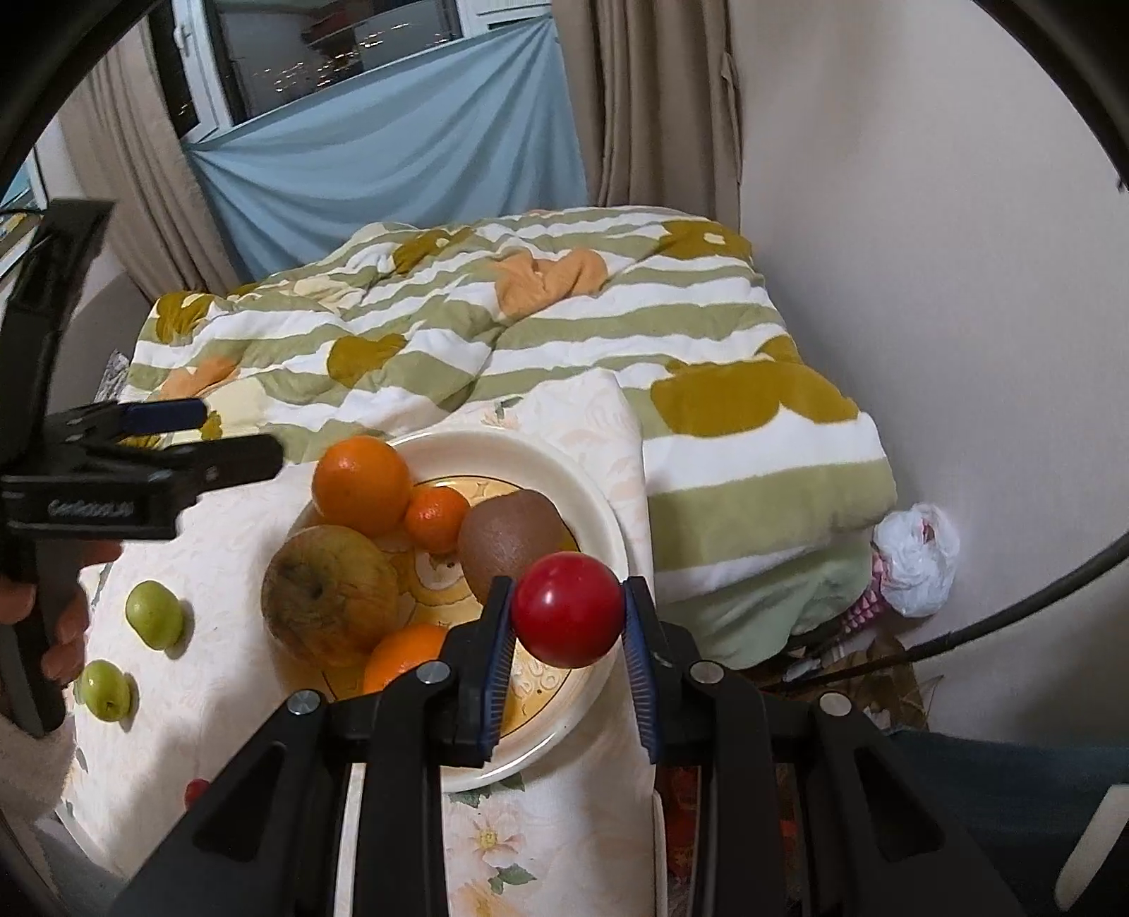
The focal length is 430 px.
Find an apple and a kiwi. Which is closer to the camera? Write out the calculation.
Apple: at (566, 609), depth ≈ 10.0 cm
Kiwi: at (507, 533), depth ≈ 19.4 cm
Depths: 10.0 < 19.4
Closer to the camera: apple
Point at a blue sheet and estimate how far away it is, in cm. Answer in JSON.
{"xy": [460, 132], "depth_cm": 97.6}
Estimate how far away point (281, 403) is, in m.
0.654
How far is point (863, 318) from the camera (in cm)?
57.8
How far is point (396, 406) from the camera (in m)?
0.527
